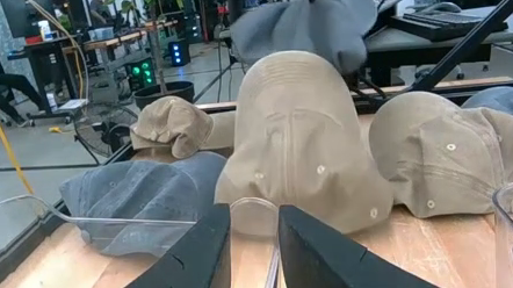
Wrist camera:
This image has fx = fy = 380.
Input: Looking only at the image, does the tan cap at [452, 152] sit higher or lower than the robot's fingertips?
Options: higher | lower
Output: higher
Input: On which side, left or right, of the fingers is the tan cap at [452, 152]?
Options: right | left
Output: right
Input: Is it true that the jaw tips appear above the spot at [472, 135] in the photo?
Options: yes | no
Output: no
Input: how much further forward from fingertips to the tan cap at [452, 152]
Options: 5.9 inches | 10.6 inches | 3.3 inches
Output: 10.6 inches
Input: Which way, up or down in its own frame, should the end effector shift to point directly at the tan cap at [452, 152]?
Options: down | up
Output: down
